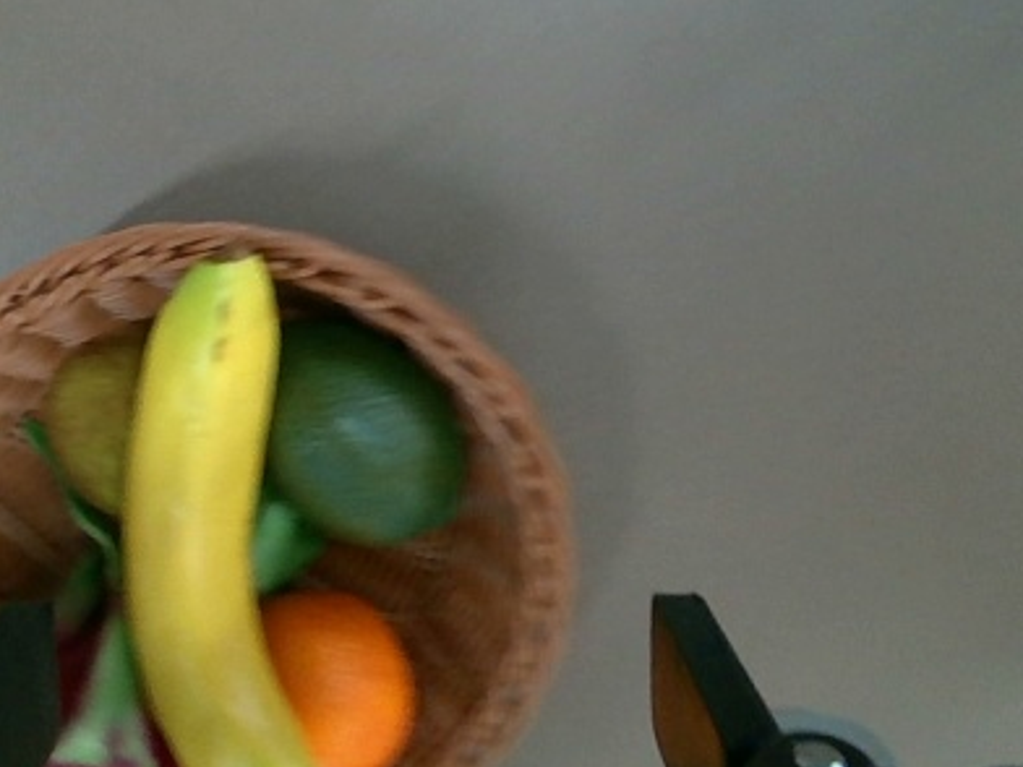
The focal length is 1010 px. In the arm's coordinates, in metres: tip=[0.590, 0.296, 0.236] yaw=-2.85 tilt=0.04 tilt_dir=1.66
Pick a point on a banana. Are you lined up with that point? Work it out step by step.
Banana: pixel (220, 708)
Spot straight below the gripper: (387, 347)
Gap right in the picture ≈ -0.051 m
Gap up in the picture ≈ -0.101 m
Picture right, in the arm's axes = (cos(yaw), sin(yaw)) = (cos(-2.85), sin(-2.85)) = (-0.958, -0.287)
Picture up, in the arm's axes = (-sin(yaw), cos(yaw)) = (0.287, -0.958)
Move = gap right × picture right + gap up × picture up = -0.051 × (-0.958, -0.287) + (-0.101) × (0.287, -0.958) = (0.020, 0.111) m
Goal = tip + move = (0.590, 0.296) + (0.020, 0.111) = (0.610, 0.407) m
Distance to move = √(0.020² + 0.111²) = 0.113 m
Lined up (within 0.02 m)? 0.113 ≥ 0.02, so no
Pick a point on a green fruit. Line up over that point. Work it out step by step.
Green fruit: pixel (366, 429)
Spot straight below the gripper: (387, 347)
Gap right in the picture ≈ -0.007 m
Gap up in the picture ≈ -0.024 m
Picture right, in the arm's axes = (cos(yaw), sin(yaw)) = (cos(-2.85), sin(-2.85)) = (-0.958, -0.287)
Picture up, in the arm's axes = (-sin(yaw), cos(yaw)) = (0.287, -0.958)
Move = gap right × picture right + gap up × picture up = -0.007 × (-0.958, -0.287) + (-0.024) × (0.287, -0.958) = (0.000, 0.025) m
Goal = tip + move = (0.590, 0.296) + (0.000, 0.025) = (0.590, 0.321) m
Distance to move = √(0.000² + 0.025²) = 0.025 m
Lined up before the move (within 0.02 m)? 0.025 ≥ 0.02, so no
